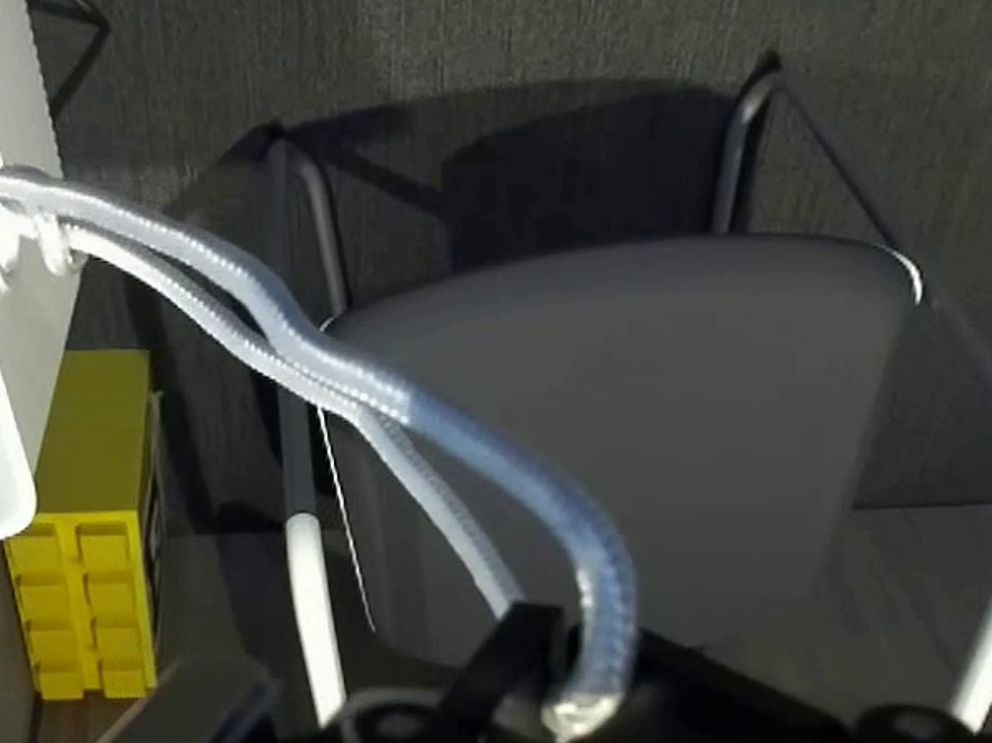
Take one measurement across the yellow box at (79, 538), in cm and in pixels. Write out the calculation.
Actual span: about 42.7 cm
Endpoints: (77, 351), (81, 703)
Span in pixels = sqrt((81 - 77)^2 + (703 - 351)^2) = 352 px
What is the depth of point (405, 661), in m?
1.515
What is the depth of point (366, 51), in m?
1.233
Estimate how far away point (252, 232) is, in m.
1.373
